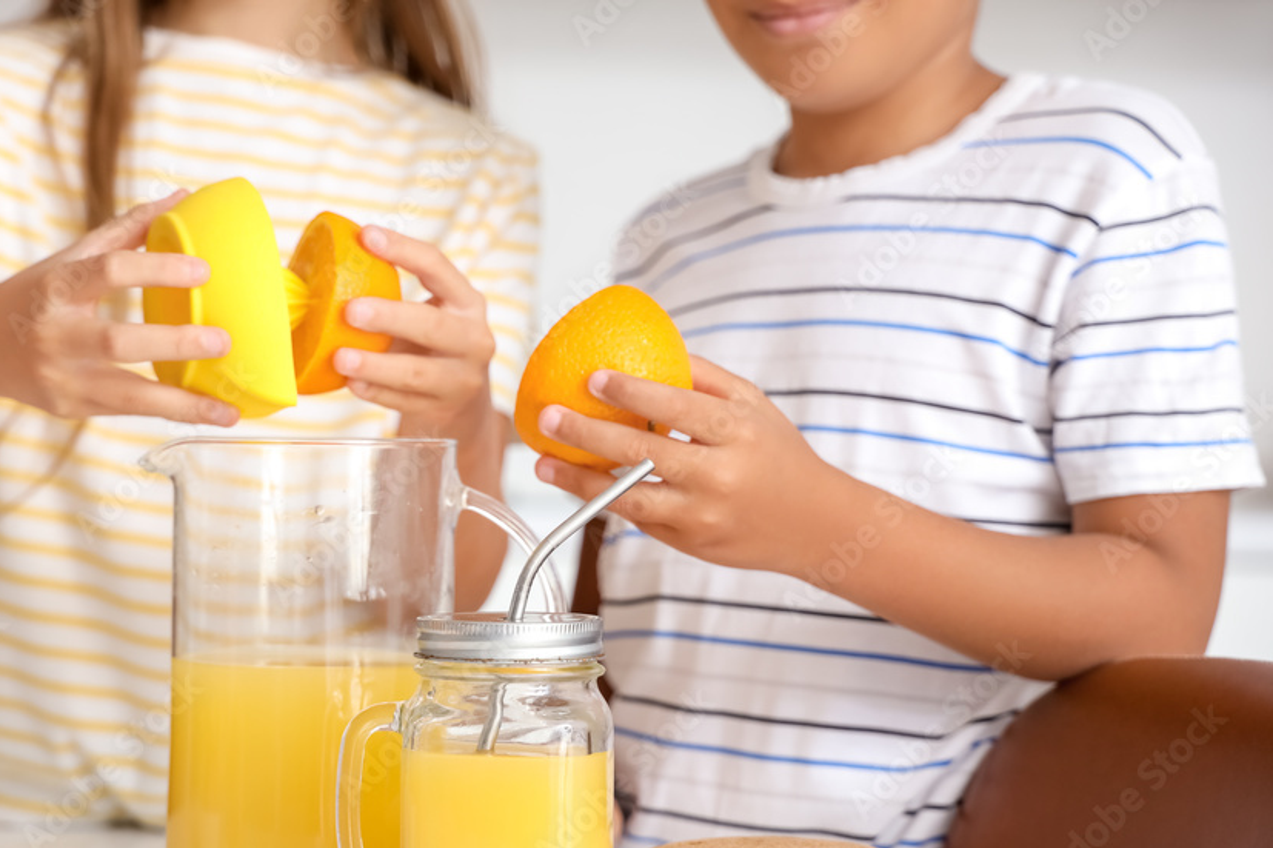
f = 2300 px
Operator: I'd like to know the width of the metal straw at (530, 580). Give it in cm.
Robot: The physical width of the metal straw at (530, 580) comes out to 0.5 centimetres.
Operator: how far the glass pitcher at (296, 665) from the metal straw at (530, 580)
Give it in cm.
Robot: In the real scene, the glass pitcher at (296, 665) and the metal straw at (530, 580) are separated by 11.0 centimetres, point to point.
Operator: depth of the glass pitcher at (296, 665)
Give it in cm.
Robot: The camera sees the glass pitcher at (296, 665) at a depth of 87.3 centimetres.
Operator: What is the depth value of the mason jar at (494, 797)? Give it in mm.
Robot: The range from the camera to the mason jar at (494, 797) is 807 millimetres.
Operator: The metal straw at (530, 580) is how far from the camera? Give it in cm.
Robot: Looking through the camera, the metal straw at (530, 580) is about 81.5 centimetres away.
